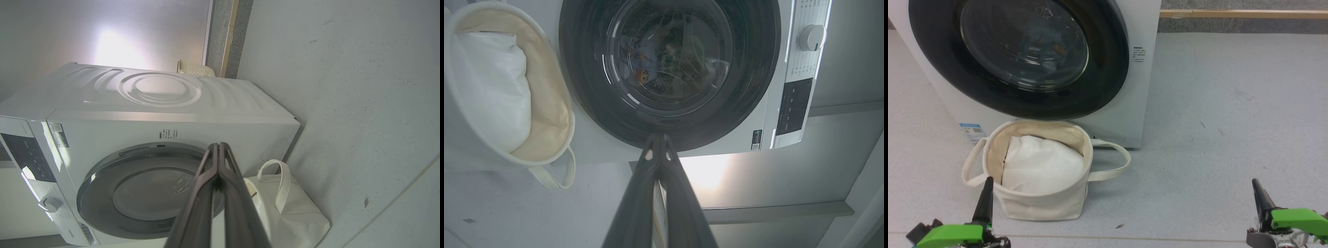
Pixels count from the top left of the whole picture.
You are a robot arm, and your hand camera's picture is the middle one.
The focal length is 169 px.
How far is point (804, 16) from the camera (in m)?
0.39
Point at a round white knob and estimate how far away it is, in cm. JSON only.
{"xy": [811, 37], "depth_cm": 39.6}
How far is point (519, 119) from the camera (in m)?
0.42
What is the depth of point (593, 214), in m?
0.89
